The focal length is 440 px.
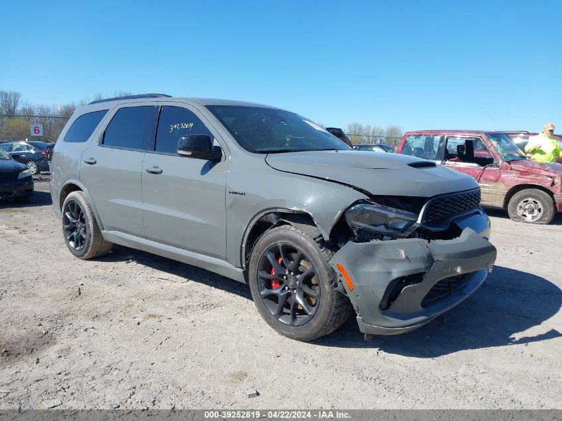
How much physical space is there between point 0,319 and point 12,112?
37.0m

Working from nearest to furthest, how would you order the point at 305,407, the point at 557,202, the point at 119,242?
the point at 305,407 < the point at 119,242 < the point at 557,202

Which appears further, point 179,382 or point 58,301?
point 58,301

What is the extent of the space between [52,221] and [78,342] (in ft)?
18.8

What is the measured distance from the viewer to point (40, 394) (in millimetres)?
2579

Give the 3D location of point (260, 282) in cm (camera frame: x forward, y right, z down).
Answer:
(342, -16, 56)

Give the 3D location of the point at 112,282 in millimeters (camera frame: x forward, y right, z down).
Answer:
(4542, -1754, 754)

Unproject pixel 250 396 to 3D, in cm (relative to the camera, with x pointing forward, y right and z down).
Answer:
(258, -18, 109)

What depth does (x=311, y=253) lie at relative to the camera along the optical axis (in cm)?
303

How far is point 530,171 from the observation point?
330 inches

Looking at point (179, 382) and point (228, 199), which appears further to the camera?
point (228, 199)

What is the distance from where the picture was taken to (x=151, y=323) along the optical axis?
11.7 feet

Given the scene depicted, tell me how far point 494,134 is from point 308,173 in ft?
24.1

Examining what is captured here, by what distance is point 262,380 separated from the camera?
2.74 meters

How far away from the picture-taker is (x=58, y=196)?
5611 millimetres

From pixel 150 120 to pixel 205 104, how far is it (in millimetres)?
744

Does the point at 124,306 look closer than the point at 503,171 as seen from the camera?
Yes

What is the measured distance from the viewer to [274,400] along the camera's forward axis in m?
2.54

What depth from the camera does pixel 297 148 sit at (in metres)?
3.97

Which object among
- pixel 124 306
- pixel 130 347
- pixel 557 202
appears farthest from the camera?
pixel 557 202

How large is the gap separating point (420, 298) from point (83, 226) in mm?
4097

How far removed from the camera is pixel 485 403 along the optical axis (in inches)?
98.9

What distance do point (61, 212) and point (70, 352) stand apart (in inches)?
118
